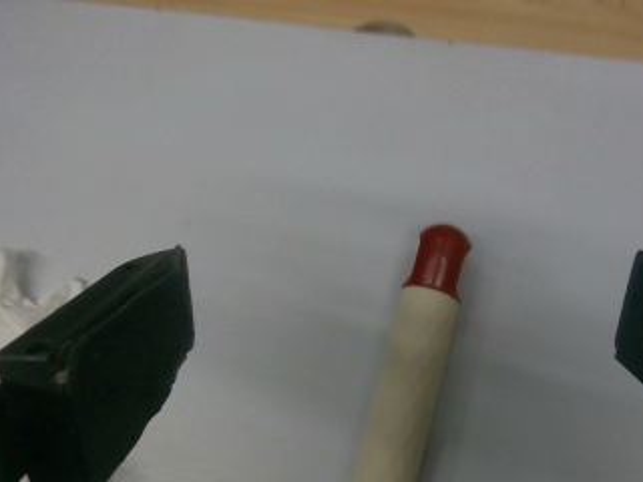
Q1. How far away from the viewer does point column 254, row 432 sit? Answer in inches.
A1. Approx. 6.7 inches.

Q2. How far away from the viewer does point column 63, row 284 sit? Answer in inches.
A2. Approx. 8.5 inches.

Q3. How far away from the viewer does point column 304, row 294 sit? Answer in inches.
A3. Approx. 7.6 inches.

Q4. How far away from the viewer does point column 234, row 338 sit? Answer in inches.
A4. Approx. 7.4 inches.

Q5. How far away from the viewer does point column 199, row 388 sit? Answer in inches.
A5. Approx. 7.1 inches.

Q6. How far away from the viewer does point column 505, row 242 sit? Answer in inches.
A6. Approx. 7.4 inches.

